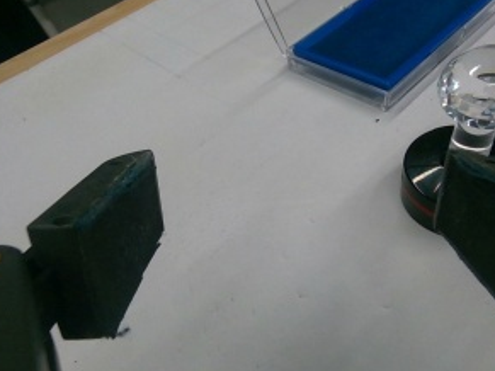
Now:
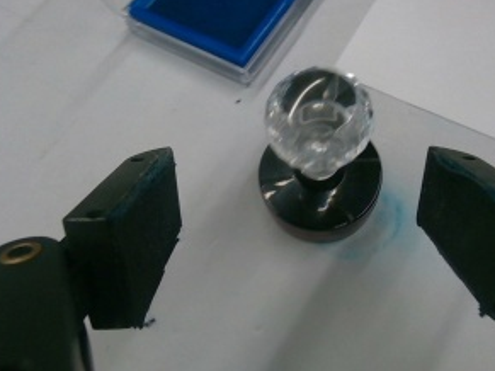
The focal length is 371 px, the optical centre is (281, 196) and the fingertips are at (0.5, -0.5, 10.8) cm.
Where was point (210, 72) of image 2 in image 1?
[353, 99]
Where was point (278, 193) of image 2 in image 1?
[425, 178]
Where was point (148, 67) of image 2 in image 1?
[299, 92]
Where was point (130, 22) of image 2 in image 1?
[291, 58]
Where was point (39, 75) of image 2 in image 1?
[209, 92]
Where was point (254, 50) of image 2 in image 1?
[399, 78]
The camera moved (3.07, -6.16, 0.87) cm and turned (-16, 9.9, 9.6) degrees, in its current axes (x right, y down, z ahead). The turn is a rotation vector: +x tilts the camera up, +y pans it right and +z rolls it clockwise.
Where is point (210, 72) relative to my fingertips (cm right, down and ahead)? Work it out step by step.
Match in image 1: (353, 99)
Lens distortion: small
Without the rotation = (353, 99) rotated by (16, -9.9, -9.6) degrees = (264, -28)
Disparity in y = -28 - 72 = -100 px
Pixels from centre = -28 - 196 = -224 px
Depth = (focal length * move down - pixels from centre * move ahead) / disparity = (371 * (-6.16) - (-224) * 0.87) / (-100) = (-2285.36 - (-194.88)) / (-100) = -2090.48 / (-100) = 20.9 cm
Right of the camera = (x - centre x) * depth / focal length = (210 - 281) * 20.9 / 371 = -4.0 cm
Down from the camera = (y - centre y) * depth / focal length = (72 - 196) * 20.9 / 371 = -7.0 cm
Offset = (right, down, depth) - fingertips = (-4.0, -7.0, 20.9) - (0.5, -0.5, 10.8) = (-4.5, -6.5, 10.1) cm
If I closed now, would that point be between the fingertips? no
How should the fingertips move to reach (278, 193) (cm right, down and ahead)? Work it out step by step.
Match in image 1: (425, 178)
Lens distortion: small
Without the rotation = (425, 178) rotated by (16, -9.9, -9.6) degrees = (348, 54)
Disparity in y = 54 - 193 = -139 px
Pixels from centre = 54 - 196 = -142 px
Depth = (focal length * move down - pixels from centre * move ahead) / disparity = (371 * (-6.16) - (-142) * 0.87) / (-139) = (-2285.36 - (-123.54)) / (-139) = -2161.82 / (-139) = 15.6 cm
Right of the camera = (x - centre x) * depth / focal length = (278 - 281) * 15.6 / 371 = -0.1 cm
Down from the camera = (y - centre y) * depth / focal length = (193 - 196) * 15.6 / 371 = -0.1 cm
Offset = (right, down, depth) - fingertips = (-0.1, -0.1, 15.6) - (0.5, -0.5, 10.8) = (-0.6, 0.4, 4.8) cm
If I closed now, would that point be between the fingertips? no
